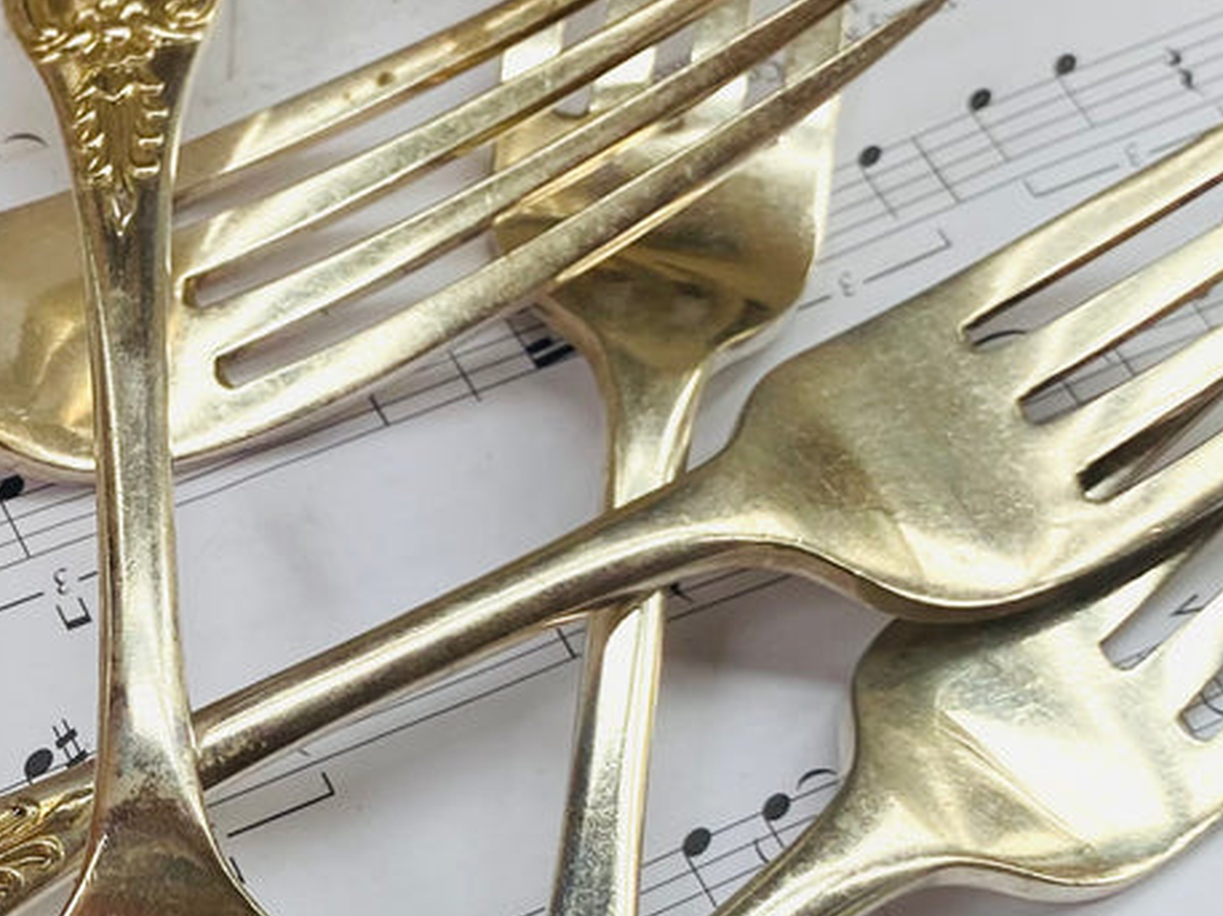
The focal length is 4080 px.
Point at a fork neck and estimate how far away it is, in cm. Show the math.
Location: (137, 479)
Endpoints: (145, 797), (153, 65)
Size in pixels = √((153 - 145)² + (797 - 65)²) = 732 px
True size ≈ 5.6 cm
Depth = focal length · true size / size in pixels = 4080 · 5.6 / 732 = 31.2 cm
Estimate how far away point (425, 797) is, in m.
0.320
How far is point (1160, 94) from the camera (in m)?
0.349
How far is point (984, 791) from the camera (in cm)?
30.7
